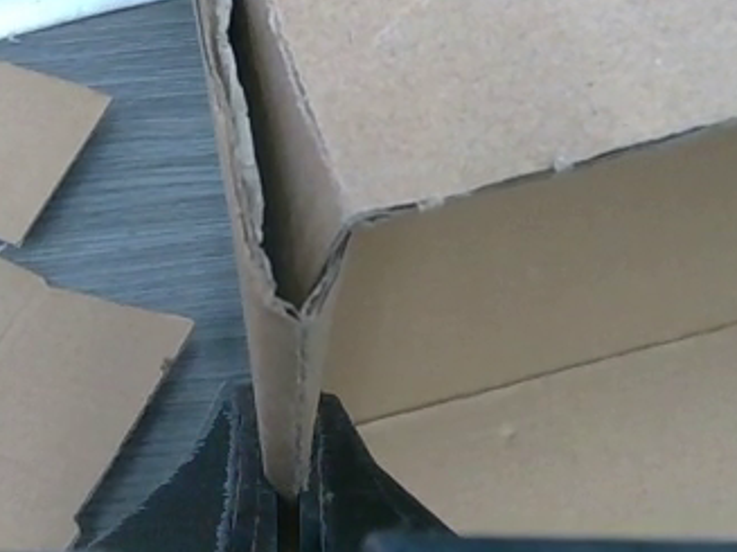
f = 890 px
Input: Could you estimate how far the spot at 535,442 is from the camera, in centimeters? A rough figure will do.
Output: about 24 cm
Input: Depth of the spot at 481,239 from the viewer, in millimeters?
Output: about 197 mm
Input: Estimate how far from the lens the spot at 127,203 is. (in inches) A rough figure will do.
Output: about 11 in
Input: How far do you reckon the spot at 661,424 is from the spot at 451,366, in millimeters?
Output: about 64 mm
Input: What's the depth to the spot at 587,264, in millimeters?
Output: about 217 mm
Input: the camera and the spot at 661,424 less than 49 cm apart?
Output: yes
